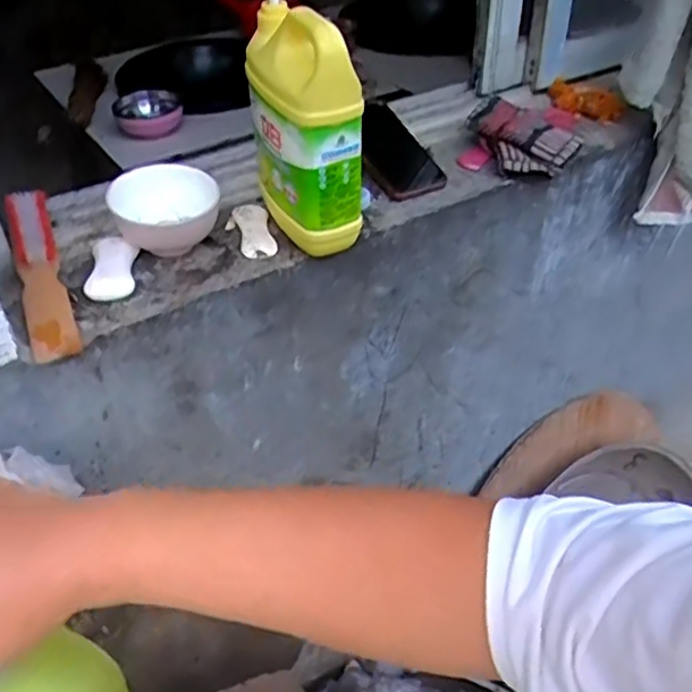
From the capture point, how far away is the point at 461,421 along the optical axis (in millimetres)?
1071

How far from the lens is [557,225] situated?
0.907 meters

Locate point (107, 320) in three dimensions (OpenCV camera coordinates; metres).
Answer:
(-0.223, -0.024, 0.658)

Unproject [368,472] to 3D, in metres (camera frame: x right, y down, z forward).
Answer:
(0.031, 0.178, 0.991)

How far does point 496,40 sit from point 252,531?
84.2 cm

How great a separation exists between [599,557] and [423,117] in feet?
2.532

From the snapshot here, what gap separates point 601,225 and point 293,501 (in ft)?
2.589

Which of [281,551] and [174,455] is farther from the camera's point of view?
[174,455]

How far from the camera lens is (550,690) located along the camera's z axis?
0.292 metres

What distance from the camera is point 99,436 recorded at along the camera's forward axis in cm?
70.8

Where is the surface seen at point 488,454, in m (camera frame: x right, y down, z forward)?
(0.235, 0.179, 1.165)

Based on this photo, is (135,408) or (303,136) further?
(135,408)

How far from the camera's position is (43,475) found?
1.952 feet

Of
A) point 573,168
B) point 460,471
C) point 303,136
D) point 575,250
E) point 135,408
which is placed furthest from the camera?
point 460,471

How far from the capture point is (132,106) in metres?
1.499

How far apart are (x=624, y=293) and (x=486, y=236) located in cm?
40.3

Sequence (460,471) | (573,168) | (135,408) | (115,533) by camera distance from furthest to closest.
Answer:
(460,471) > (573,168) > (135,408) > (115,533)

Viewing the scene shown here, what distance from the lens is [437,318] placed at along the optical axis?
2.950 ft

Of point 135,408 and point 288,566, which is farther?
point 135,408

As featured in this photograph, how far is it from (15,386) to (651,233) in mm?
861

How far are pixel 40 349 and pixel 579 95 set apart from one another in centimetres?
76.2

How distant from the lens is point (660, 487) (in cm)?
130.2

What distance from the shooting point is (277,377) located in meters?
0.799
